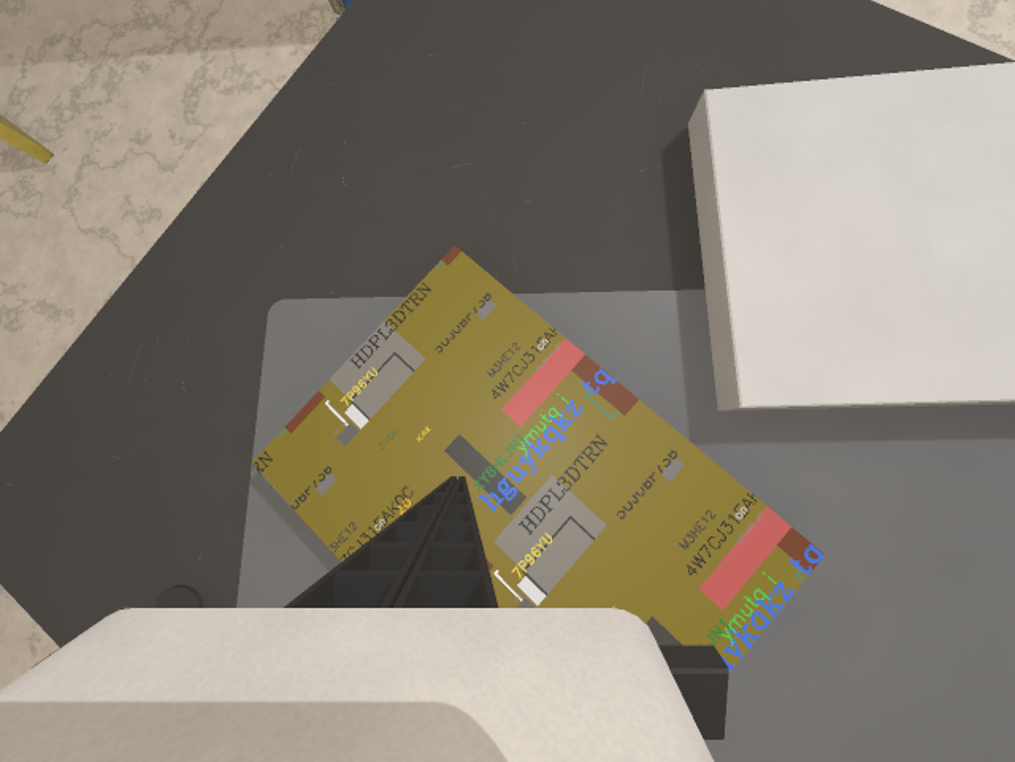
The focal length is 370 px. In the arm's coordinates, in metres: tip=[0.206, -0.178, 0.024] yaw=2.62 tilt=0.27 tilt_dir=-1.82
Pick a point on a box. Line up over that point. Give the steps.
Box: pixel (860, 238)
Going straight down, the gripper lands at: (469, 476)
Error right in the picture ≈ 0.199 m
Error up in the picture ≈ 0.118 m
Picture right, in the arm's axes = (cos(yaw), sin(yaw)) = (cos(2.62), sin(2.62)) = (-0.867, 0.498)
Picture up, in the arm's axes = (-sin(yaw), cos(yaw)) = (-0.498, -0.867)
Move = error right × picture right + error up × picture up = 0.199 × (-0.867, 0.498) + 0.118 × (-0.498, -0.867) = (-0.231, -0.003) m
New position = tip + move = (0.206, -0.178) + (-0.231, -0.003) = (-0.025, -0.181) m
Length of the move = √((-0.231)² + (-0.003)²) = 0.231 m
Already lined up (within 0.02 m)? 0.231 ≥ 0.02, so no
